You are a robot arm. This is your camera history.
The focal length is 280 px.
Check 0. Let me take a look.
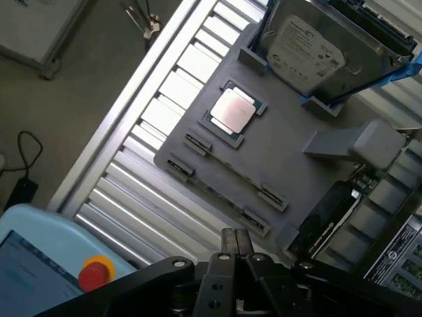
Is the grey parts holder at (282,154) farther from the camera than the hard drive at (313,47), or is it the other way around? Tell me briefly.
Farther: the grey parts holder
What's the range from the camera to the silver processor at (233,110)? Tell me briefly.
31.9cm.
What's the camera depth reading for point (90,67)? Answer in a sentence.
I'd estimate 118.3cm.
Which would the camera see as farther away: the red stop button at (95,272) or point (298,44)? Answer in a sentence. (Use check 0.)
The red stop button at (95,272) is farther.
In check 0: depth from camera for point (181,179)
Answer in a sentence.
Point (181,179) sits about 34.3cm away.
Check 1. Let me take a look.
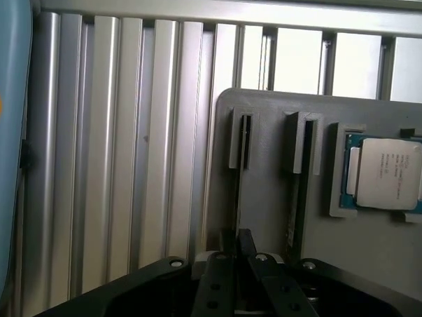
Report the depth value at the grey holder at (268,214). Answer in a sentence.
Its depth is about 18.0cm.
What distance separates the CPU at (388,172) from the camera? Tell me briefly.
16.3cm, roughly.
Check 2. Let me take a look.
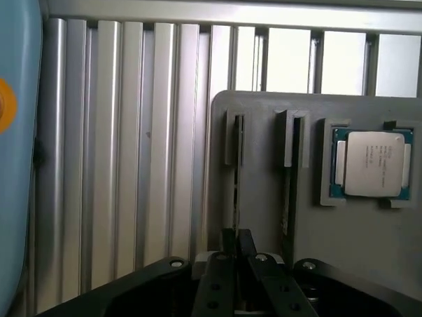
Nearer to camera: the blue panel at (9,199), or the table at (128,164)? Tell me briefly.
Should be the blue panel.
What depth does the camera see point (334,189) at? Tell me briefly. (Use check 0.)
29.9cm or so.
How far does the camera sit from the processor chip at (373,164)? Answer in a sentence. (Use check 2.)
I'd say 17.6cm.
